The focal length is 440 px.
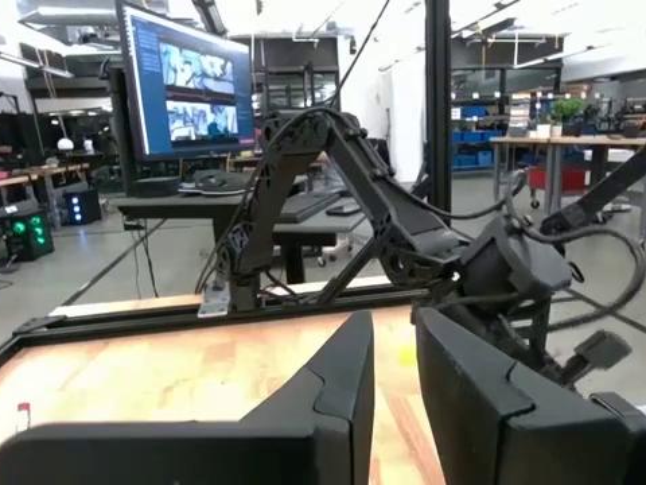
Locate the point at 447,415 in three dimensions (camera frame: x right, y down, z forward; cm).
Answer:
(2.3, 3.2, 8.0)

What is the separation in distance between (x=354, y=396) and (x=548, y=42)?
21.501 ft

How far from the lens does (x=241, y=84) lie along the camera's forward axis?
1.683 m

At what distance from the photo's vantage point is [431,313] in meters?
0.100

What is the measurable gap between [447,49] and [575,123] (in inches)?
173.96

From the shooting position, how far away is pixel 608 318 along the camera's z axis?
2.413 metres

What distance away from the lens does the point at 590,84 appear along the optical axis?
5.373 metres

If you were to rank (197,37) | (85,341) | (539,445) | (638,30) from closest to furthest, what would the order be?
(539,445) < (85,341) < (197,37) < (638,30)

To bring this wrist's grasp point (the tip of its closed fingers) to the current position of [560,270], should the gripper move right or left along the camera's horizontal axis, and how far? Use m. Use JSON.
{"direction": "right", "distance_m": 0.181}

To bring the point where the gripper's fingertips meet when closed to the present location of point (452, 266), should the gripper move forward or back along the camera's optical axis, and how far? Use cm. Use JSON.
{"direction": "forward", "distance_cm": 28.0}

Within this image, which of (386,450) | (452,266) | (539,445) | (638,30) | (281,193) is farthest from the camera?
(638,30)

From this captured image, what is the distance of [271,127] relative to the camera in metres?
0.583

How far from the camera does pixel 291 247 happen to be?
4.263ft

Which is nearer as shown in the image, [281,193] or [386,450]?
[386,450]

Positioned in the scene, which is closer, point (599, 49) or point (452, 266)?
point (452, 266)

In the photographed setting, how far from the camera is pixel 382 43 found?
518.3 cm

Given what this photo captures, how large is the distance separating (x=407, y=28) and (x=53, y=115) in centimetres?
441.6

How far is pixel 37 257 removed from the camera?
439.7 cm

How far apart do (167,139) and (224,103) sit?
323 mm

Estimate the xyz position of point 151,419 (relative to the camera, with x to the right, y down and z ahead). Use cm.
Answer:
(-20.1, 20.8, 52.0)

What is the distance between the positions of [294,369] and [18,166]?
215.02 inches

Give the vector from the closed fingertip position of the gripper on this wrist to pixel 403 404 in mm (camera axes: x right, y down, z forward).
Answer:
(79, 173, 402)

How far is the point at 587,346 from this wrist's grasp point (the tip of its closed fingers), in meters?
0.327

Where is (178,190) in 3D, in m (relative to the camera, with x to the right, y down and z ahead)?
(-0.455, -0.164, 1.408)

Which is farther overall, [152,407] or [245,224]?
[245,224]

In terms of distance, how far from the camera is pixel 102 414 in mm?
538

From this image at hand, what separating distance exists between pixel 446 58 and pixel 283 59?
205.93 inches
